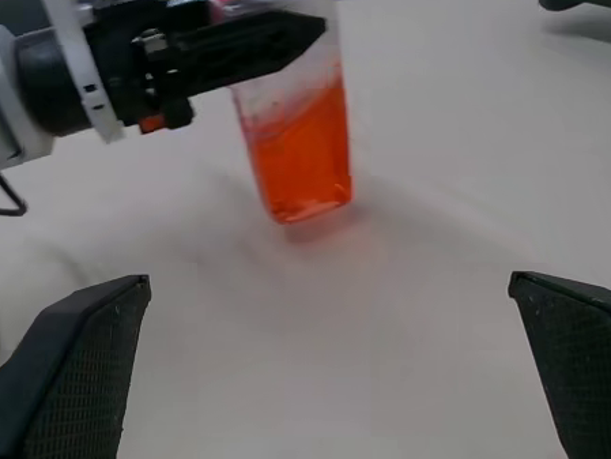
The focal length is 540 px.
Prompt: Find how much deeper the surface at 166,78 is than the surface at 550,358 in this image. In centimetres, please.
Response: ~13.6 cm

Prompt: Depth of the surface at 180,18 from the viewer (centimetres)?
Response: ~23.9 cm

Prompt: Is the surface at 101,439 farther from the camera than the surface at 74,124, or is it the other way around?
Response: the surface at 74,124

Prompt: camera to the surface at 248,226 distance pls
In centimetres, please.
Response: ~35.3 cm

